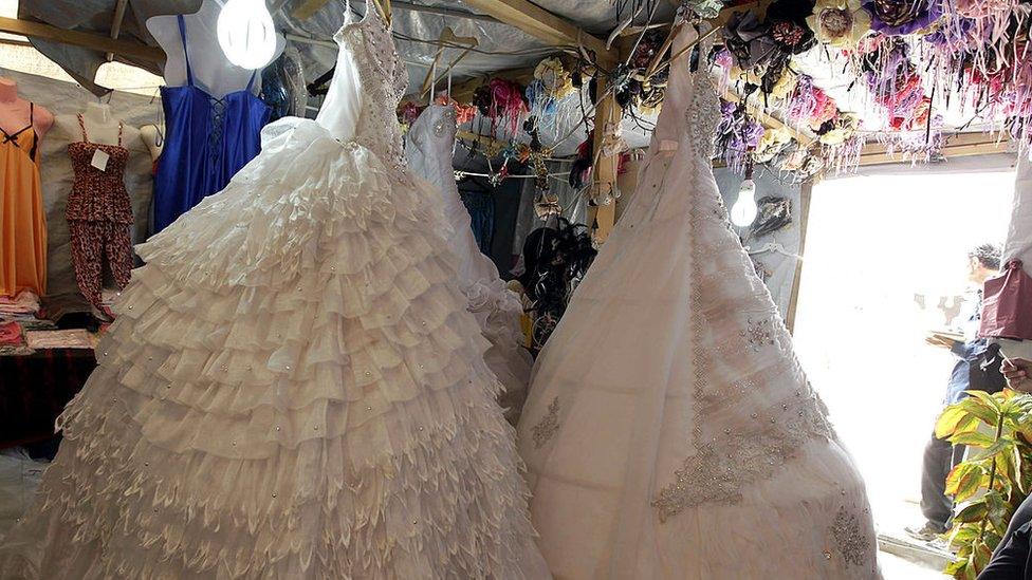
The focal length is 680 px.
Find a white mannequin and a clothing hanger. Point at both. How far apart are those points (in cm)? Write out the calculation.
White mannequin: at (99, 127), depth ≈ 305.5 cm
Clothing hanger: at (443, 45), depth ≈ 218.3 cm
Offset across the image ≈ 162.7 cm
Depth offset = 305.5 - 218.3 = 87.2 cm
Straight-line distance = √(offset across the image² + depth offset²) = √(162.7² + 87.2²) = 184.6 cm
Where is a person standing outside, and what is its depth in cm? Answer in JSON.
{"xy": [959, 381], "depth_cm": 387.1}
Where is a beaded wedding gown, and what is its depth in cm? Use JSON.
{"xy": [472, 260], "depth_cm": 235.8}
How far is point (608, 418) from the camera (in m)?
1.681
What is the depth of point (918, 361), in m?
5.089
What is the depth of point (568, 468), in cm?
166.1
